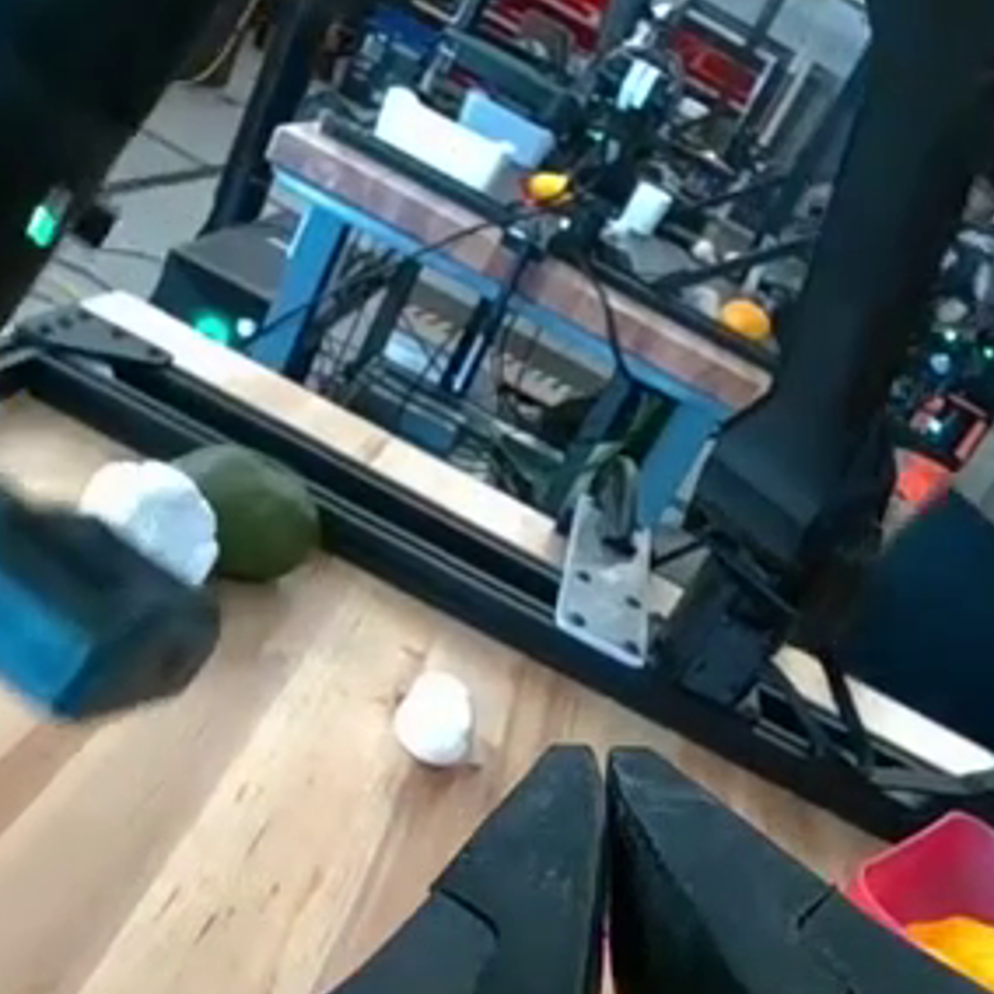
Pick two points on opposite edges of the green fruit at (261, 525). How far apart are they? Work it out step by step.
Real span ≈ 5.9 cm
Edges: (229, 445), (281, 575)
Apparent span = sqrt((281 - 229)^2 + (575 - 445)^2) = 140 px
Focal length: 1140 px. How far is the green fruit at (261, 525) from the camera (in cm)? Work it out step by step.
Depth = focal length * real span / apparent span = 1140 * 5.9 / 140 = 48.0 cm
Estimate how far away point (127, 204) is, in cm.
369.2
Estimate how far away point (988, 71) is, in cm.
36.3
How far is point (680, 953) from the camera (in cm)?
7.5
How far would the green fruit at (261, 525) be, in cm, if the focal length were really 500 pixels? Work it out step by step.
Depth = focal length * real span / apparent span = 500 * 5.9 / 140 = 21.1 cm
